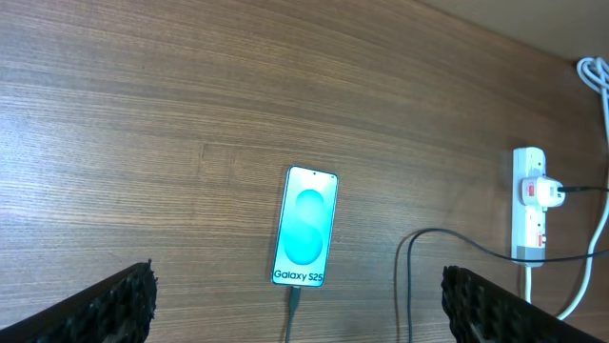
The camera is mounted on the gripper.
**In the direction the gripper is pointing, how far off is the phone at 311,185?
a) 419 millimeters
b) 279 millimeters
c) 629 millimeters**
b

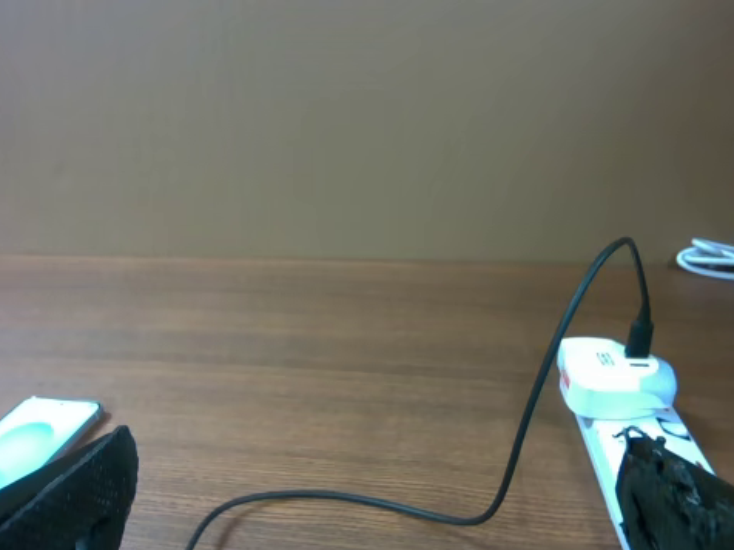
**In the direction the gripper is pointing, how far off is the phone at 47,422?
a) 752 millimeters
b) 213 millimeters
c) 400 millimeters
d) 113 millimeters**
b

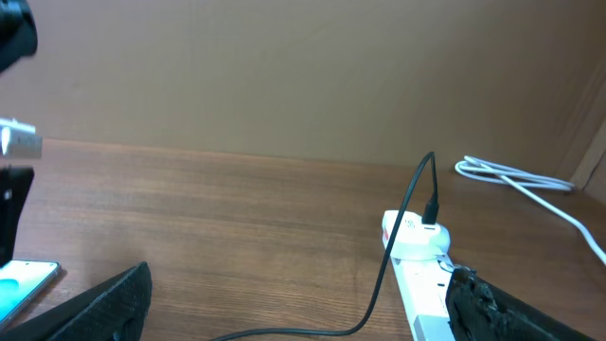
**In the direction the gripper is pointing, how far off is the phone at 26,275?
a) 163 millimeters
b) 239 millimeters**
a

